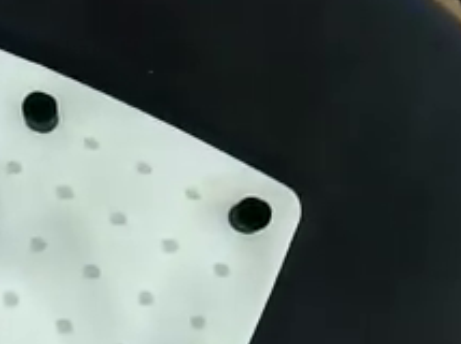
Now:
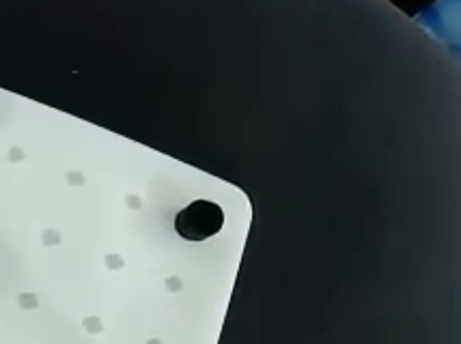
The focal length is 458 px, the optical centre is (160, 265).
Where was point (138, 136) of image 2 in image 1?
[204, 135]
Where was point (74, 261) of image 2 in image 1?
[135, 241]
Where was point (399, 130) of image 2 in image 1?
[455, 146]
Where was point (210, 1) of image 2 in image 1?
[280, 12]
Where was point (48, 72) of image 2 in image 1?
[126, 71]
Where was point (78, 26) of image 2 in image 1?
[155, 31]
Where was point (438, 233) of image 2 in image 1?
out of view
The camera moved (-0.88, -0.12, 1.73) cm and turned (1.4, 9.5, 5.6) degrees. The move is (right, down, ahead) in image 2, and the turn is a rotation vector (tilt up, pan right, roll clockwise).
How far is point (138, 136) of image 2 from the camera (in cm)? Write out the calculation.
In image 1: (204, 135)
Lens distortion: too large to triangulate
Depth by eye: about 15.1 cm
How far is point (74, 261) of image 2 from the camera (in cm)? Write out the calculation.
In image 1: (135, 241)
Lens distortion: small
Corrected for the turn = (135, 241) rotated by (-1.4, -9.5, -5.6) degrees = (56, 258)
Shift in x = 56 - 74 = -18 px
Pixels from centre = 56 - 160 = -104 px
Depth = (focal length * move right - pixels from centre * move ahead) / shift = (458 * (-0.88) - (-104) * 1.73) / (-18) = (-403.04 - (-179.92)) / (-18) = -223.12 / (-18) = 12.4 cm
